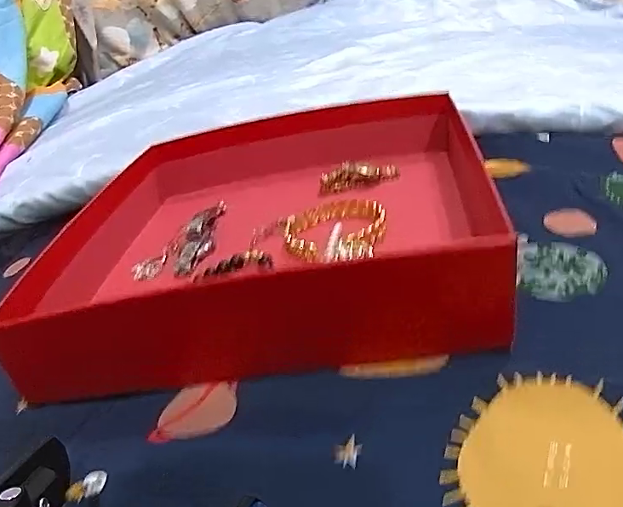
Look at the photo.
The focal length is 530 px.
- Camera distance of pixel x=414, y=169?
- 37.0cm
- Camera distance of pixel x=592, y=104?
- 37.1cm
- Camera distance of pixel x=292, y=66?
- 66.0cm
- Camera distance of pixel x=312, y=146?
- 40.3cm
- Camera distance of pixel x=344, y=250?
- 26.4cm
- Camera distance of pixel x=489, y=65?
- 53.2cm
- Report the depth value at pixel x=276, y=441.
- 18.4cm
